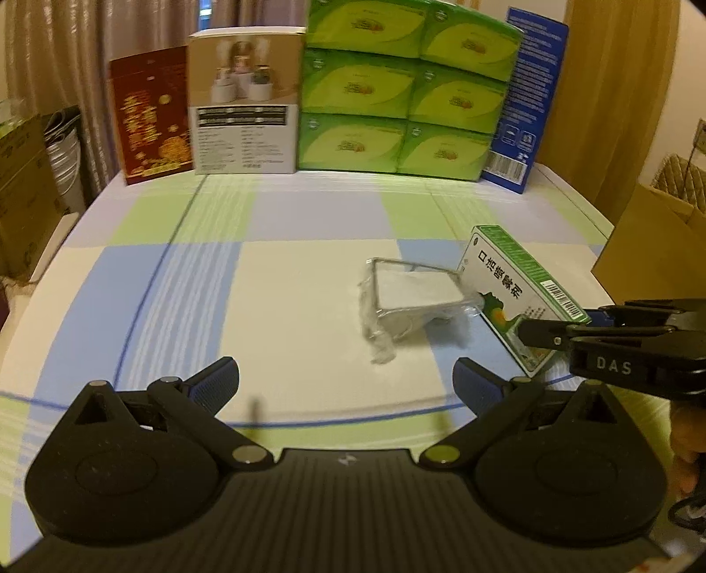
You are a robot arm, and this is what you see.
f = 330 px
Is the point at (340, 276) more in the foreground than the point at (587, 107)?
yes

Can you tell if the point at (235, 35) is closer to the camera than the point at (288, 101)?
yes

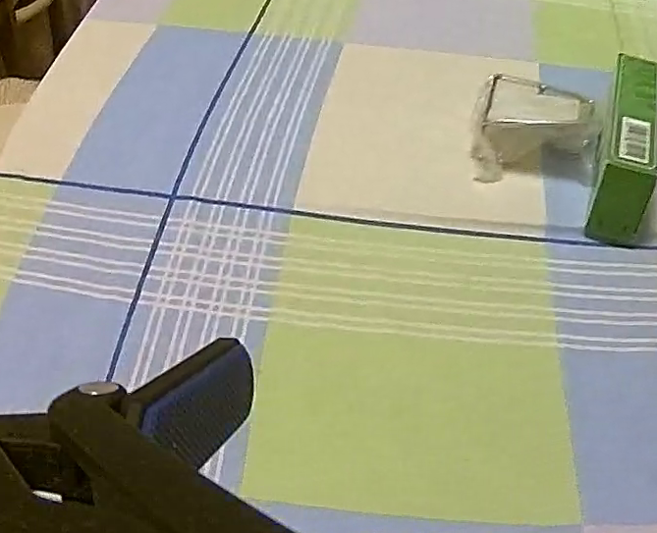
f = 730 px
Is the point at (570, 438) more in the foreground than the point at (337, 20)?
yes

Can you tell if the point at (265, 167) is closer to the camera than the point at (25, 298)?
no

